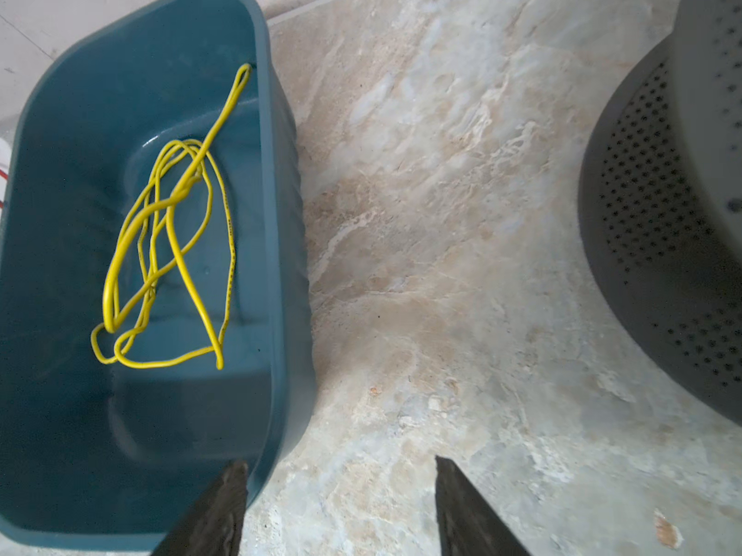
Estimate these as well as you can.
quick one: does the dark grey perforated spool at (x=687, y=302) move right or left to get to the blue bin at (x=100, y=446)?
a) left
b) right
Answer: a
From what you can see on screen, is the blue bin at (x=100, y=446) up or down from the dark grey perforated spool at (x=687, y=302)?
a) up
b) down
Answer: b
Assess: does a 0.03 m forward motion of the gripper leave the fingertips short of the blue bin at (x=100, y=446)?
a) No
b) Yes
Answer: b
